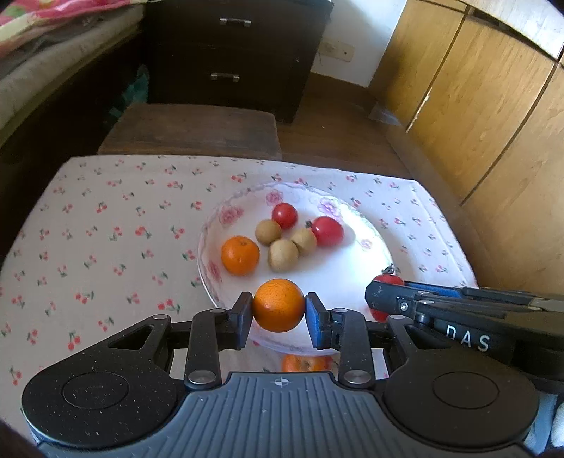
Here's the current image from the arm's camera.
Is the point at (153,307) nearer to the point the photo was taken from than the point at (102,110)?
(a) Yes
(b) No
(a)
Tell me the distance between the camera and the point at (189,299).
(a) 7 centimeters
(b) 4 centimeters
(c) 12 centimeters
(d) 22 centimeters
(d)
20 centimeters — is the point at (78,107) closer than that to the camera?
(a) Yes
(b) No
(b)
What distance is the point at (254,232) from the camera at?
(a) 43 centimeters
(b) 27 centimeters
(b)
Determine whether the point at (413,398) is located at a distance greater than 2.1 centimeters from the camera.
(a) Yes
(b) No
(a)
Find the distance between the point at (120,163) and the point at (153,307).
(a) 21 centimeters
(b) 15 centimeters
(a)
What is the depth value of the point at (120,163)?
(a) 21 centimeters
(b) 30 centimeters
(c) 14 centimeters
(b)
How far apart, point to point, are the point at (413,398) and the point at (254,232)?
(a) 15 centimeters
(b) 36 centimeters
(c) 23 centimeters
(c)
